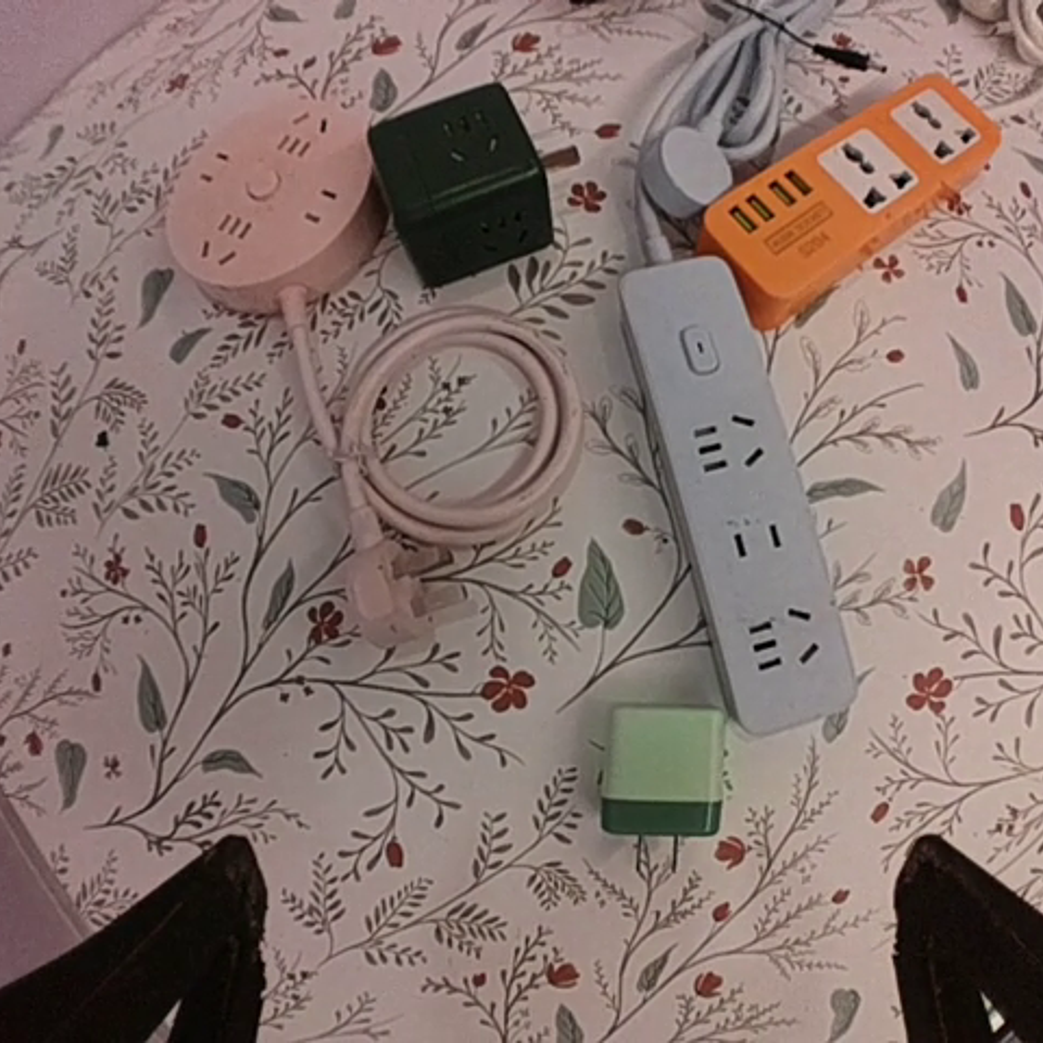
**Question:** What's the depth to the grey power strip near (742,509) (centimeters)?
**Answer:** Roughly 24.9 centimeters

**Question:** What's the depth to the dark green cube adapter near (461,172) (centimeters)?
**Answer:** Roughly 24.5 centimeters

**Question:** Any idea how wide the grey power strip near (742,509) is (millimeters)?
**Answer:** Roughly 46 millimeters

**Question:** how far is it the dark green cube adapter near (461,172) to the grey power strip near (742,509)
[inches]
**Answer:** Roughly 6.1 inches

